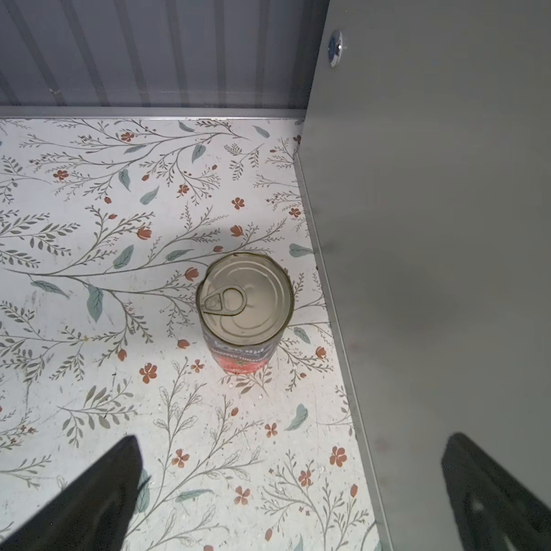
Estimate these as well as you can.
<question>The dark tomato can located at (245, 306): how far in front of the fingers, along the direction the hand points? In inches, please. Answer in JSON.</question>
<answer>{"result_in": 5.4}</answer>
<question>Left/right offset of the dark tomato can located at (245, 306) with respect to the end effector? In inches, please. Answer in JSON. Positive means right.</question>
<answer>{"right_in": -1.3}</answer>
